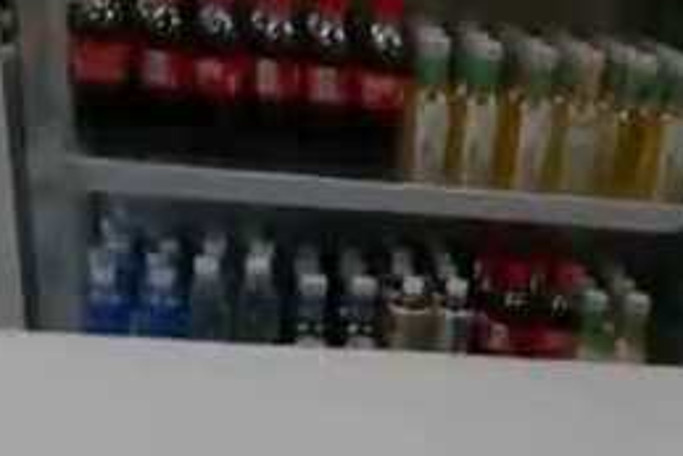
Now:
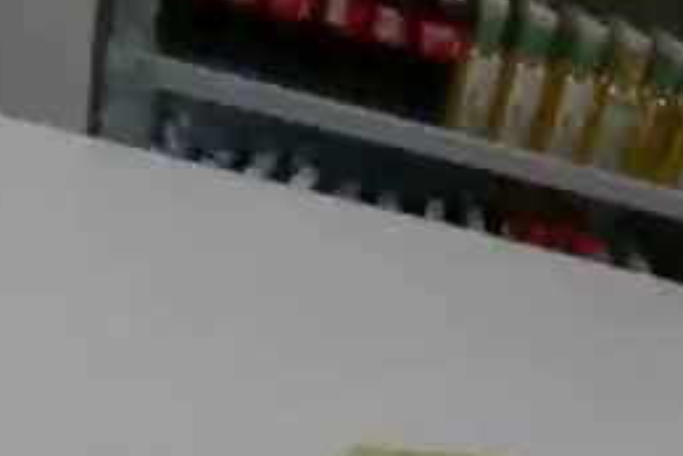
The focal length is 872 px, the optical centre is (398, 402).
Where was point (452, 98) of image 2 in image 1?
[403, 149]
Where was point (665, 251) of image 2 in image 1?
[649, 268]
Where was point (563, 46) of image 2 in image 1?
[511, 75]
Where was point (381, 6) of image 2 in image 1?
[314, 67]
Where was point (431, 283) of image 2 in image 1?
[462, 453]
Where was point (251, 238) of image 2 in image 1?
[242, 442]
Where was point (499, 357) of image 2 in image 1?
out of view
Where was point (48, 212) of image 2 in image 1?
out of view
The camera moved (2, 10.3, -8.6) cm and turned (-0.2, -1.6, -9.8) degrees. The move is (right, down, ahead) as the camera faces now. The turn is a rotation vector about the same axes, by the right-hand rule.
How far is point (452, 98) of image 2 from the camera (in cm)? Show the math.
Match in image 1: (403, 149)
Lens distortion: small
Corrected for the turn = (403, 149) rotated by (0.2, 1.6, 9.8) degrees = (471, 152)
Parallax in y = 152 - 98 = 54 px
Pixels from centre = 152 - 402 = -250 px
Depth = (focal length × move down - pixels from centre × move ahead) / parallax = (872 × 10.3 - (-250) × (-8.6)) / 54 = (8981.6 - 2150) / 54 = 6831.6 / 54 = 126.5 cm
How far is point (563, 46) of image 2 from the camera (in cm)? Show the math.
Match in image 1: (511, 75)
Lens distortion: small
Corrected for the turn = (511, 75) rotated by (0.2, 1.6, 9.8) degrees = (591, 96)
Parallax in y = 96 - 46 = 50 px
Pixels from centre = 96 - 402 = -306 px
Depth = (focal length × move down - pixels from centre × move ahead) / parallax = (872 × 10.3 - (-306) × (-8.6)) / 50 = (8981.6 - 2631.6) / 50 = 6350 / 50 = 127.0 cm
